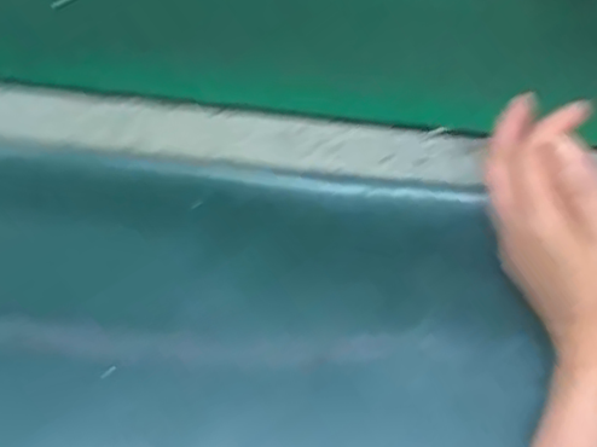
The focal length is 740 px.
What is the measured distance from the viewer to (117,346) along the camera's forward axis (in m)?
0.457

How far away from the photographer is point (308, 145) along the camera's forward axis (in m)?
0.482

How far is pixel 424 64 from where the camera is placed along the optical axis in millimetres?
587

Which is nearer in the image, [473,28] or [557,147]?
[557,147]

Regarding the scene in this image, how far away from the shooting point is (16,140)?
20.31 inches

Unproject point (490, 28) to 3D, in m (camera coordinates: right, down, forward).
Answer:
(0.150, -0.154, 0.572)

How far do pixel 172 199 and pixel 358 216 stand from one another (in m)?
0.113

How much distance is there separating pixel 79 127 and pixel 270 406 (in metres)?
0.220

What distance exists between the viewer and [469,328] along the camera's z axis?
1.403 ft

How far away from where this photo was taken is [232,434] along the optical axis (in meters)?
0.424

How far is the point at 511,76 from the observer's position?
58.3cm

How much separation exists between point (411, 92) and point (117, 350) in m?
0.295

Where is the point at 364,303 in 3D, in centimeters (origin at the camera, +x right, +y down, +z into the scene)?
(4.0, 4.8, 44.6)

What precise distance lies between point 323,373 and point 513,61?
305 millimetres

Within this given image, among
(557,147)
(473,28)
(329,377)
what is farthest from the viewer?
(473,28)

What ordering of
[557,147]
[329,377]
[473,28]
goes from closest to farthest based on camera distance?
[557,147], [329,377], [473,28]

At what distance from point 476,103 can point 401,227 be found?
0.200 meters

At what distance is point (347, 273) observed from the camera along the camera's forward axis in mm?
449

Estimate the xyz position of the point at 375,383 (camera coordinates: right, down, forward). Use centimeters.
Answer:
(4.5, 9.4, 43.1)

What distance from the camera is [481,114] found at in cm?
59.8

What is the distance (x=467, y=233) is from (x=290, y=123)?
0.459 ft

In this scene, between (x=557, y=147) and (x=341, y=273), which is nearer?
(x=557, y=147)
